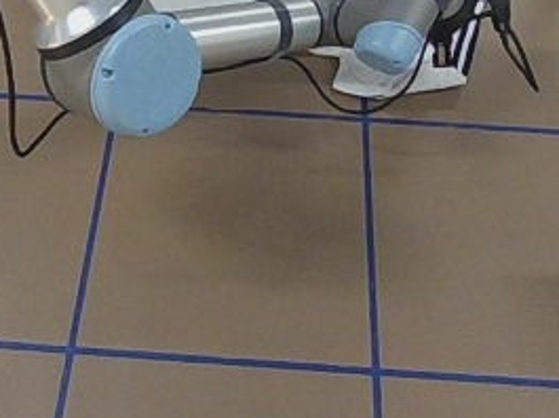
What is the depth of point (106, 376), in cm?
100.5
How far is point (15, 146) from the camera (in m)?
1.195
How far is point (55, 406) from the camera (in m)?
0.983
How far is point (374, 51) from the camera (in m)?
0.947
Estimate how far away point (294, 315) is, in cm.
105.5
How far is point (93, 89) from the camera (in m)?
0.705
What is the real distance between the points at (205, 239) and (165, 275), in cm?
7.8
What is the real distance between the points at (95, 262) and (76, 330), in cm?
10.1
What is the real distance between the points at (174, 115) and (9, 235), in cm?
48.6
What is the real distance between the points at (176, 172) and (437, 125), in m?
0.419
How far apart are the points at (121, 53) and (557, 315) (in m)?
0.730
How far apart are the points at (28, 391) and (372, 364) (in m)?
0.444
